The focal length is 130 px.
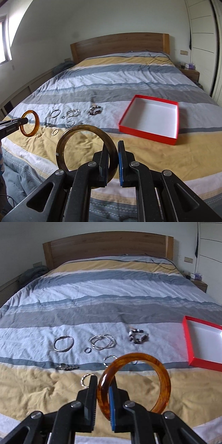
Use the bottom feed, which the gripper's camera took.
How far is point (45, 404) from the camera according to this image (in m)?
0.24

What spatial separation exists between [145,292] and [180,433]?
29.25 inches

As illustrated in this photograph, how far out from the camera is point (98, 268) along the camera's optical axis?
125.8cm

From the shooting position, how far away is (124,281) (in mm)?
890

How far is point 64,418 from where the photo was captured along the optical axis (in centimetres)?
5.7

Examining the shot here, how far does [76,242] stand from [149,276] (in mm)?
1168

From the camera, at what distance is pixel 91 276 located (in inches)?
41.65

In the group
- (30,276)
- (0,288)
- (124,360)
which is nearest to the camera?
(124,360)

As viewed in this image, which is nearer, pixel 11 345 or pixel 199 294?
pixel 11 345

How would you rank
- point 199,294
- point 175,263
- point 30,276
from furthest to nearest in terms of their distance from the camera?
1. point 175,263
2. point 30,276
3. point 199,294

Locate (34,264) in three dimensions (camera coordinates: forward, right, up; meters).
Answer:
(1.598, -1.187, 1.132)

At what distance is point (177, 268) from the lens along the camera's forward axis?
168.3 centimetres

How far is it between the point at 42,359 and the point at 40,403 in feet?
0.47

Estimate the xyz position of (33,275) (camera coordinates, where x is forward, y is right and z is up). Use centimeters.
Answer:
(148.3, -107.3, 85.8)

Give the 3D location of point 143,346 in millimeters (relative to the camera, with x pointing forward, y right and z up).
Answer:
(385, 100, -40)

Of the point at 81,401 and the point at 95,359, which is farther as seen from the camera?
the point at 95,359

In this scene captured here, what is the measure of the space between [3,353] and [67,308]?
1.170ft

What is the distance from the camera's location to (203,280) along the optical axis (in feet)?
4.90

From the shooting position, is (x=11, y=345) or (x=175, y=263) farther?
(x=175, y=263)

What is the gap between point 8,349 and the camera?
37.8 cm

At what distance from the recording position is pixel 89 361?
343 millimetres

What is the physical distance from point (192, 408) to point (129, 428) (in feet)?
0.89

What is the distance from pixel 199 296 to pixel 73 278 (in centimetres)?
102.7
